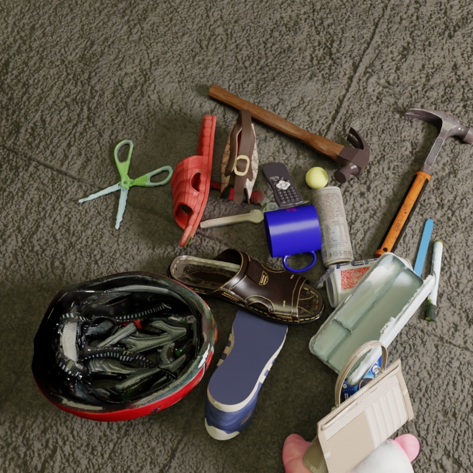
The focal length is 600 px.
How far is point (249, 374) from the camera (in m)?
0.91
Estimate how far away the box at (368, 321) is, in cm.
91.3
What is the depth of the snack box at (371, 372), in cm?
99.6
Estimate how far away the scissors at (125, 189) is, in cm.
106.4
